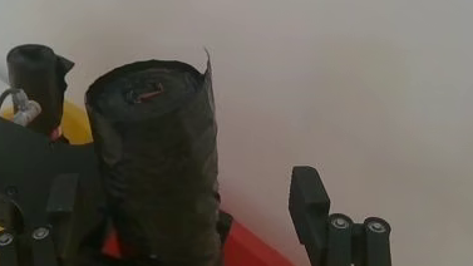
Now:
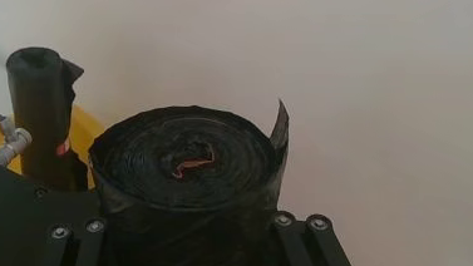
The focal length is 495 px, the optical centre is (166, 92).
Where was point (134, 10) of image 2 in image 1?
[117, 11]
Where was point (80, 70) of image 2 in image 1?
[71, 64]
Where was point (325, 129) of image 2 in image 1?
[282, 104]
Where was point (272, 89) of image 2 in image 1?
[238, 74]
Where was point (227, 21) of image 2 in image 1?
[198, 17]
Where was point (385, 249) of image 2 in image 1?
[334, 202]
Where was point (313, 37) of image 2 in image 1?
[269, 27]
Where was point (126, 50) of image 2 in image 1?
[109, 48]
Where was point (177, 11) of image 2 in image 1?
[155, 11]
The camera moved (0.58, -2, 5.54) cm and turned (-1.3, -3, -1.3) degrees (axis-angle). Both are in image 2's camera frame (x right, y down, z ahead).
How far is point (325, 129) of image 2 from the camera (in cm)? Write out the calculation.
In image 1: (282, 104)
Lens distortion: small
Without the rotation = (282, 104) rotated by (1.3, 3, 1.3) degrees = (309, 96)
Parallax in y = 96 - 129 = -33 px
Pixels from centre = 96 - 92 = 4 px
Depth = (focal length · move down - pixels from centre · move ahead) / parallax = (495 · (-2) - 4 · 5.54) / (-33) = (-990 - 22.16) / (-33) = -1012.16 / (-33) = 30.7 cm
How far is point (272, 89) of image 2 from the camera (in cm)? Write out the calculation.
In image 1: (238, 74)
Lens distortion: small
Without the rotation = (238, 74) rotated by (1.3, 3, 1.3) degrees = (265, 64)
Parallax in y = 64 - 89 = -25 px
Pixels from centre = 64 - 92 = -28 px
Depth = (focal length · move down - pixels from centre · move ahead) / parallax = (495 · (-2) - (-28) · 5.54) / (-25) = (-990 - (-155.12)) / (-25) = -834.88 / (-25) = 33.4 cm
